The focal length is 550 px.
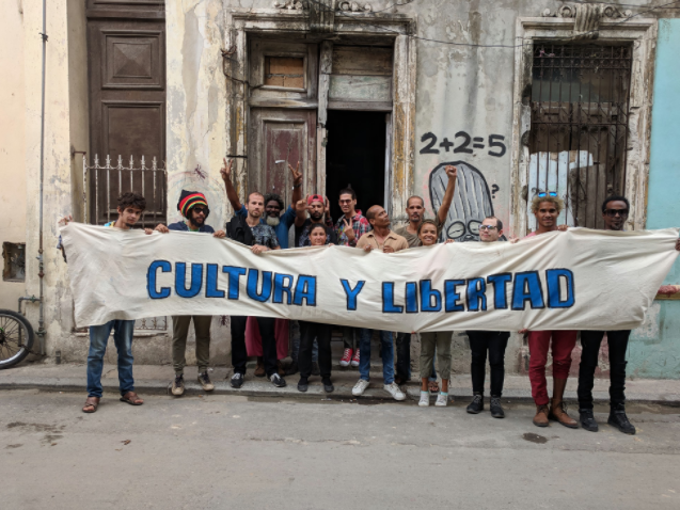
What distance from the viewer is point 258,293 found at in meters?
5.44

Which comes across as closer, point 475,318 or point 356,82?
point 475,318

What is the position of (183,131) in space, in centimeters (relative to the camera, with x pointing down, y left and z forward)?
(-149, 190, 659)

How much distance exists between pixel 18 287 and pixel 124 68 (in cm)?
316

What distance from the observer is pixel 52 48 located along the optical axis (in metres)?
6.59

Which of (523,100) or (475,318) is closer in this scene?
(475,318)

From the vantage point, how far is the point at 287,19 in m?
6.59

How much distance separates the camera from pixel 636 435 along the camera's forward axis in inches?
185

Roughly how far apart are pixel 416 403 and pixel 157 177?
4.43 m

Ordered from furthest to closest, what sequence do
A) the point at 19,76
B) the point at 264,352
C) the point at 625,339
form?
the point at 19,76
the point at 264,352
the point at 625,339

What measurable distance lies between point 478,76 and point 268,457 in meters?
5.01

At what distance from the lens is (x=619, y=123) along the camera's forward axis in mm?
6847

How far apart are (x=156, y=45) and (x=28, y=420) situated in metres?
4.86

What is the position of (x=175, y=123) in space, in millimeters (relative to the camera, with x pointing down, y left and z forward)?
(-1588, 1981, 6570)

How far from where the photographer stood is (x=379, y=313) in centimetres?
533

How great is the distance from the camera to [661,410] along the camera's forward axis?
5545mm

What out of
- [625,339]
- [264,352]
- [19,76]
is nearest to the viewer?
[625,339]

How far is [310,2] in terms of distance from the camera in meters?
6.47

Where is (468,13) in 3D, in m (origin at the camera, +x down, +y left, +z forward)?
(-2.92, -1.55, 6.60)

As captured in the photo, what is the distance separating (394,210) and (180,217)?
2.60m

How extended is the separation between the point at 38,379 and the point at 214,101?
369 centimetres

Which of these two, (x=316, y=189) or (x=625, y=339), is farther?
(x=316, y=189)

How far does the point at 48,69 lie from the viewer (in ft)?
21.6
